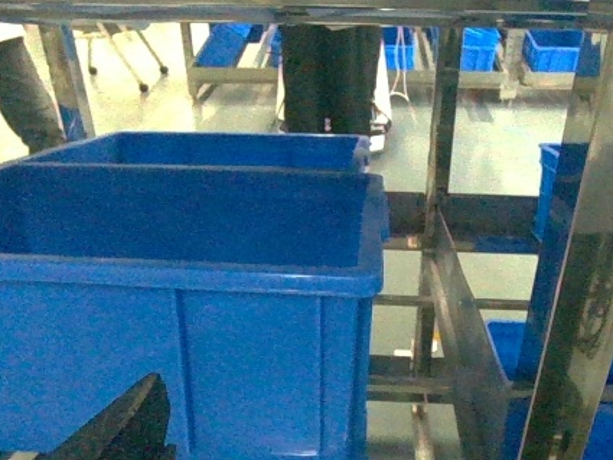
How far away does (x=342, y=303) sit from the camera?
39.1cm

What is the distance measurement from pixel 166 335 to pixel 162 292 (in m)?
0.036

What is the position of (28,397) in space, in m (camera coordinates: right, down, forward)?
(-0.214, 0.130, 0.468)

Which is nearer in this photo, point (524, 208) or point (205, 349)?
point (205, 349)

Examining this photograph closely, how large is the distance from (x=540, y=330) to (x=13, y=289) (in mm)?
352

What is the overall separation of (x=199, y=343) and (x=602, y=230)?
278 mm

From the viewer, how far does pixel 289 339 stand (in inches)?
15.94

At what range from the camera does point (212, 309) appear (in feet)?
1.329

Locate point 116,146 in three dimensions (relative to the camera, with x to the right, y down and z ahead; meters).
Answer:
(-0.331, -0.146, 1.065)

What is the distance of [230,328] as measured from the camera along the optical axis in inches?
16.09

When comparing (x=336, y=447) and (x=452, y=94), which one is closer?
(x=336, y=447)

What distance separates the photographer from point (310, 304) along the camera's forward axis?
1.283 feet

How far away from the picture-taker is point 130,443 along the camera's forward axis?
8.7 cm

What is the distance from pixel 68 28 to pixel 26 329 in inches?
27.82

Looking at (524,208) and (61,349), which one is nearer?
(61,349)

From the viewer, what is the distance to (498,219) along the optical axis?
105.6 cm

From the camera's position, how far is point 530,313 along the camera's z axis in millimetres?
332
